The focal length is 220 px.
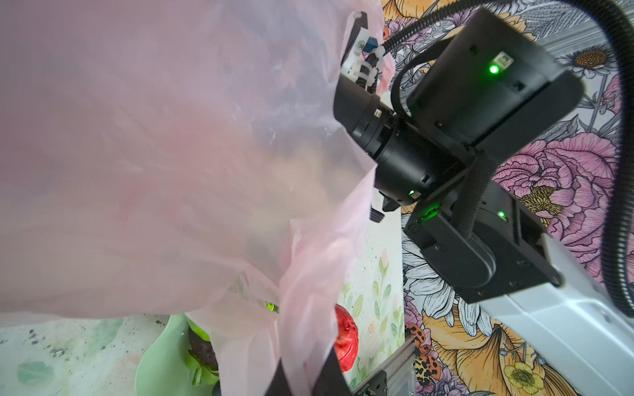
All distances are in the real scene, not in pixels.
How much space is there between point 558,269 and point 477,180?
8.2 centimetres

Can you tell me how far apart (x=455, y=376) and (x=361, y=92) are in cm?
79.9

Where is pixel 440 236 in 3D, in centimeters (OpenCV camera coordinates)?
(8.7, 2.8, 14.7)

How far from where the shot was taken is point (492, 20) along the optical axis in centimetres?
10.9

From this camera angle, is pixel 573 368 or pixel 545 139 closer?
pixel 573 368

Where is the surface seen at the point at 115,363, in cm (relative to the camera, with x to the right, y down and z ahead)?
(-17.0, 14.2, 19.5)

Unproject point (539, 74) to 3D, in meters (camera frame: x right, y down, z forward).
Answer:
(0.111, -0.052, 0.107)

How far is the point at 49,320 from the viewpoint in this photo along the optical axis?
0.559ft

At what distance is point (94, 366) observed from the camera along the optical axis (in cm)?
18.6

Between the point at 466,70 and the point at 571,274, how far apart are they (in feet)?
0.489

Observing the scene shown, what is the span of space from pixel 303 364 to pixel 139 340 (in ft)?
0.748

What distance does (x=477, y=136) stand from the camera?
5.28 inches

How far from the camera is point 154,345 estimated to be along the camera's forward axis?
176 millimetres

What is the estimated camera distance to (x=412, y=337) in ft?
2.246

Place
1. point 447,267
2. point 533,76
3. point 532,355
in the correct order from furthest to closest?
point 532,355 > point 447,267 > point 533,76

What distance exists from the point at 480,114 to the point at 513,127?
0.72 inches

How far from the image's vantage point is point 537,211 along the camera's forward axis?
546 millimetres

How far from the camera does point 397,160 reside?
6.40 inches

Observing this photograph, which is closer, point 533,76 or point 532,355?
point 533,76

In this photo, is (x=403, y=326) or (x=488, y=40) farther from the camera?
(x=403, y=326)

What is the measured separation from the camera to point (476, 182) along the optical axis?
13.7 centimetres

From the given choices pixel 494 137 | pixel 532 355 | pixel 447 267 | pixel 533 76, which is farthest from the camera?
pixel 532 355

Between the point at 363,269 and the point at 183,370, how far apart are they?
382mm
